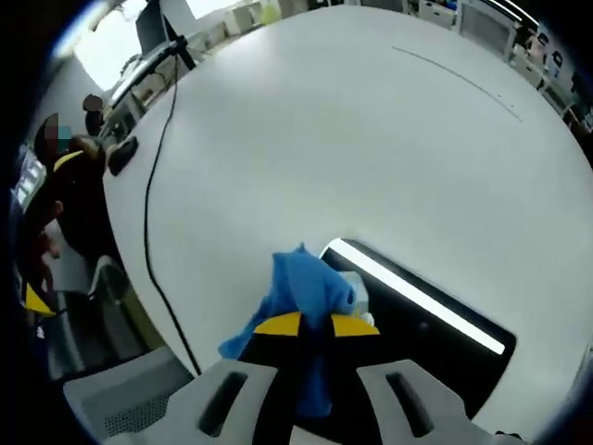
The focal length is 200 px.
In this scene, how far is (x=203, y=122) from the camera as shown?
21.9 centimetres

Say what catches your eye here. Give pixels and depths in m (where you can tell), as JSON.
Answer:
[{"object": "dark rectangular mirror", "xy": [435, 334]}, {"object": "blue cleaning cloth", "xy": [307, 287], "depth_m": 0.110}, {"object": "cable", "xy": [145, 222]}]

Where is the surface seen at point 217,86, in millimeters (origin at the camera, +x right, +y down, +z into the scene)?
(-159, -247, 251)

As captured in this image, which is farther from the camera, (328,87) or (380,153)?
(328,87)

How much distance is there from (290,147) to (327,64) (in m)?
0.184

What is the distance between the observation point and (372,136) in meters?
0.167

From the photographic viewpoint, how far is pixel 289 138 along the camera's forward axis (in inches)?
7.10

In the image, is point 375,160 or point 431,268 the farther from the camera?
point 375,160

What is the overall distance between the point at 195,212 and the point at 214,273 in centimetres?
6.7

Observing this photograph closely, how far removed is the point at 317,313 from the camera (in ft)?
0.330

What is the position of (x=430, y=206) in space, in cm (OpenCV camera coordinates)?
(10.2, -1.7, 14.0)

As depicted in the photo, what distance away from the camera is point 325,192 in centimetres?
15.7

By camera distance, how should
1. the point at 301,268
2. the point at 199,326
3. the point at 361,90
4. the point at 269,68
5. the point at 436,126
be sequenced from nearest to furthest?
the point at 301,268 < the point at 199,326 < the point at 436,126 < the point at 361,90 < the point at 269,68

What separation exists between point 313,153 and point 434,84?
0.231 m

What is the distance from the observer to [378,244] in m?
0.138

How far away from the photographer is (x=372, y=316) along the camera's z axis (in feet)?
0.392

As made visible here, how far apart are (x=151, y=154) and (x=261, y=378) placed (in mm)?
346

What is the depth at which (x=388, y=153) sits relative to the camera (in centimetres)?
15.9
